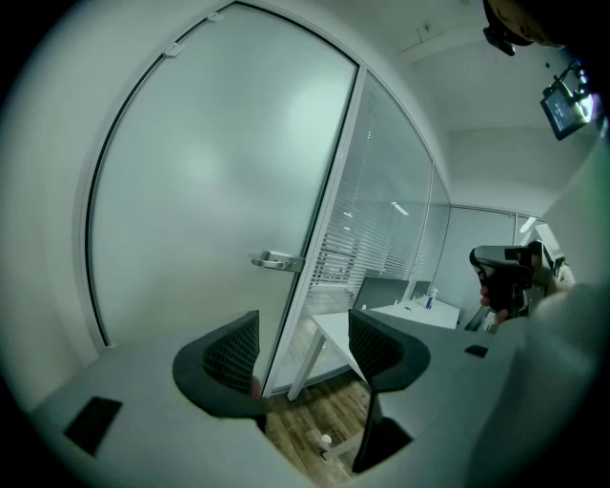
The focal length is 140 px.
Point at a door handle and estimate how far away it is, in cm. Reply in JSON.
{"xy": [278, 261], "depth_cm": 56.4}
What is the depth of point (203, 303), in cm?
46.1
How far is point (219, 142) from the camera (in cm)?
38.4
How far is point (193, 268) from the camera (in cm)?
42.5
